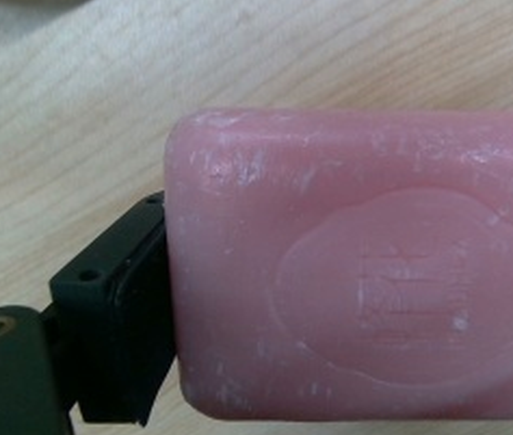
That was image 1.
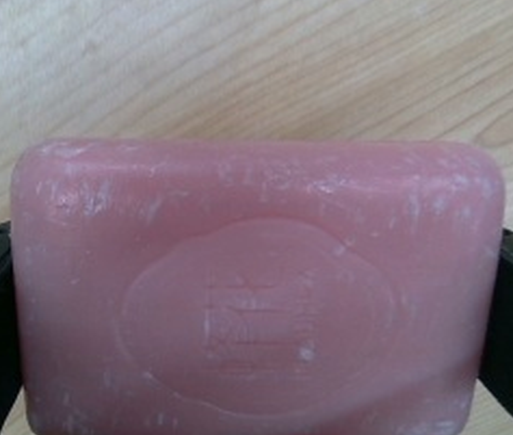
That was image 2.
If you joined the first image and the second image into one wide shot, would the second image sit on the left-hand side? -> no
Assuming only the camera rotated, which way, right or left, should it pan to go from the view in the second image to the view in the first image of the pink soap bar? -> left
